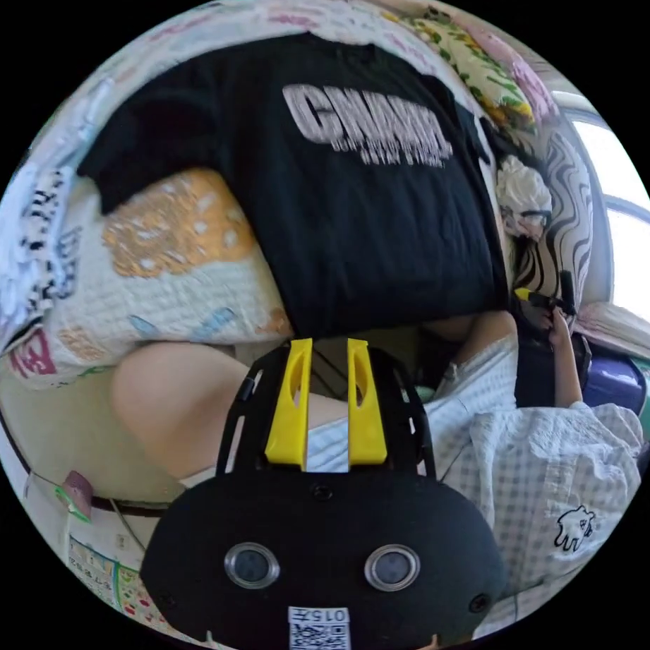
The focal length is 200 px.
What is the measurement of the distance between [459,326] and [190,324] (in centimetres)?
65.8

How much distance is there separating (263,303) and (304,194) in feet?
0.434

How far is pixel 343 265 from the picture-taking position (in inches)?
9.39

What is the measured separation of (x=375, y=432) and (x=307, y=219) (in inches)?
8.35

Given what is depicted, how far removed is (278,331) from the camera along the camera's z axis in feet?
0.844

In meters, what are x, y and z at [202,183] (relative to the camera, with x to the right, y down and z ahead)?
(-0.134, -0.157, 0.162)

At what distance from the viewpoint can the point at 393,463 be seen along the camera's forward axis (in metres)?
0.054

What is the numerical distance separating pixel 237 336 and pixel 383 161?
12.59 inches

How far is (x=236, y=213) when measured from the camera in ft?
0.605

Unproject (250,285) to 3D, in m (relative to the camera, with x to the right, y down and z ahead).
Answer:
(-0.082, -0.044, 0.207)

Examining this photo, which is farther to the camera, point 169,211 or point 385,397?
point 169,211

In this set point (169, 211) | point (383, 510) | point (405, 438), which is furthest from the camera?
point (169, 211)

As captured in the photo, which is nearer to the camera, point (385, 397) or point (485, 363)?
point (385, 397)

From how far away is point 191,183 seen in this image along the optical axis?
0.514 feet

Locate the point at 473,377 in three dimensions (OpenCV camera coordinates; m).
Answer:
(0.313, 0.107, 0.340)

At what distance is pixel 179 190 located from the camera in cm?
15.3

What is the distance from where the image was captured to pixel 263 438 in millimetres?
64

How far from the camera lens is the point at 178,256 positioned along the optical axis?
16.5cm

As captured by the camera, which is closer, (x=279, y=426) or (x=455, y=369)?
(x=279, y=426)

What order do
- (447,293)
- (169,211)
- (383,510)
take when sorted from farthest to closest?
(447,293) → (169,211) → (383,510)

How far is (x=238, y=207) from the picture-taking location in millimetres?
184

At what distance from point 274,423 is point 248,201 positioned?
21.1cm
